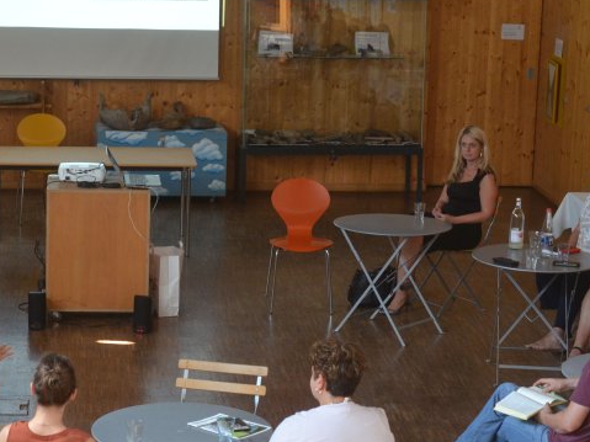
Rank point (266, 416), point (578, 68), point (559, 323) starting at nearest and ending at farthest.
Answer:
point (266, 416) → point (559, 323) → point (578, 68)

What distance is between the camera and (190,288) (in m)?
8.79

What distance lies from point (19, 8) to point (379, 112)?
11.4 ft

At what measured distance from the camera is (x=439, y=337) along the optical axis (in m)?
7.83

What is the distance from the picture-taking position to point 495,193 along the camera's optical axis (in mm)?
7996

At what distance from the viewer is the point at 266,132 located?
12.4 m

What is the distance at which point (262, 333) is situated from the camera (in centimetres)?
783

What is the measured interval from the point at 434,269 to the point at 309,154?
3905 mm

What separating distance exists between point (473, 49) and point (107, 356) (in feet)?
21.7

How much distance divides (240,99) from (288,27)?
2.71ft

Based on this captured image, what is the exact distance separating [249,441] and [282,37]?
324 inches

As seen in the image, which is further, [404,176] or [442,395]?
[404,176]

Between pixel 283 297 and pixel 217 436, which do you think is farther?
pixel 283 297

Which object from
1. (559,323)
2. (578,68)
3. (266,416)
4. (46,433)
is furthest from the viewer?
(578,68)

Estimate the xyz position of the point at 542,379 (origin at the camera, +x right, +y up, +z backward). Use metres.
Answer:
(0.95, -0.61, -5.25)

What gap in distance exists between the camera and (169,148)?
10.4 metres

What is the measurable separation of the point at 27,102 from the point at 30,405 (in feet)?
20.1

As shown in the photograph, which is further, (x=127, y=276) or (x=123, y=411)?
(x=127, y=276)

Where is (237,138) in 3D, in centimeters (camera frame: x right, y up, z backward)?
(-55, 78, -1260)

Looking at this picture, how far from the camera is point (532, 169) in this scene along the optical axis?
515 inches

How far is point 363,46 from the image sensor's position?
490 inches

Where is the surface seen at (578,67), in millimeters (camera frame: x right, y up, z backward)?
(2383, 1299, -11475)

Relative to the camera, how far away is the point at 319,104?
12.6 m
